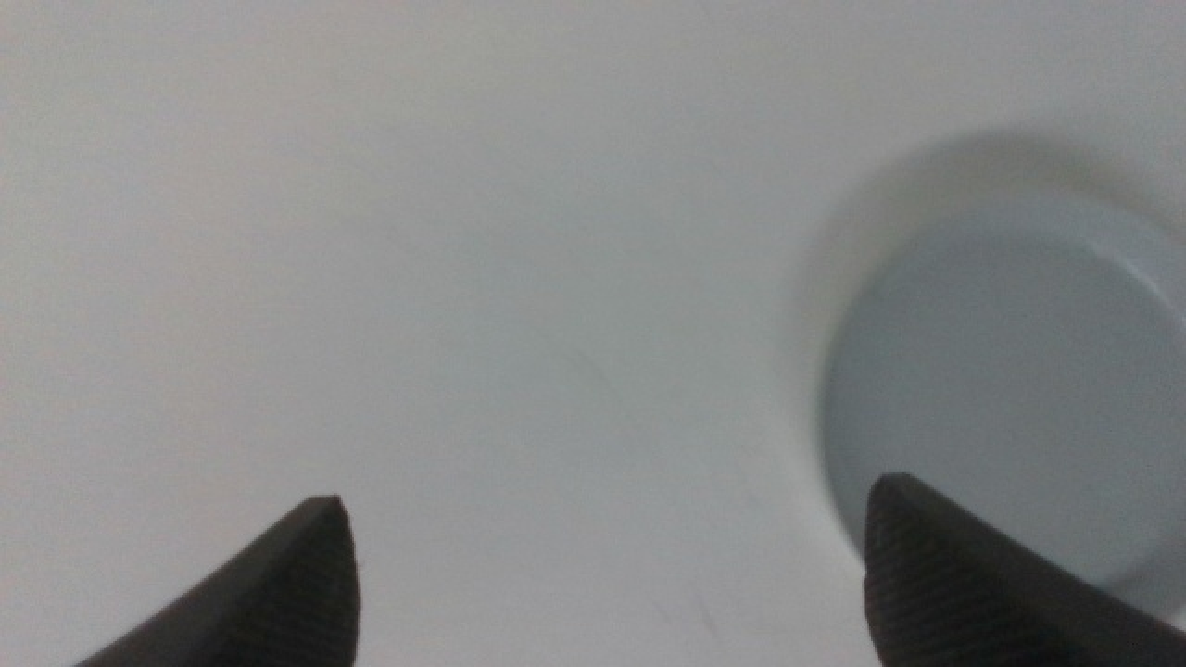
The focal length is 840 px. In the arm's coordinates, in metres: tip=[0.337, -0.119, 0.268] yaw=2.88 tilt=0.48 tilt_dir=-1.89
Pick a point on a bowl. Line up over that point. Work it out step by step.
Bowl: pixel (1010, 401)
Where the gripper would land: (596, 459)
Gap right in the picture ≈ 0.175 m
Gap up in the picture ≈ 0.016 m
Picture right, in the arm's axes = (cos(yaw), sin(yaw)) = (cos(2.88), sin(2.88)) = (-0.966, 0.259)
Picture up, in the arm's axes = (-sin(yaw), cos(yaw)) = (-0.259, -0.966)
Move = gap right × picture right + gap up × picture up = 0.175 × (-0.966, 0.259) + 0.016 × (-0.259, -0.966) = (-0.173, 0.030) m
Target = tip + move = (0.337, -0.119) + (-0.173, 0.030) = (0.164, -0.089) m
Length of the move = √((-0.173)² + 0.030²) = 0.176 m
Lined up to begin with (within 0.02 m)? 0.176 ≥ 0.02, so no
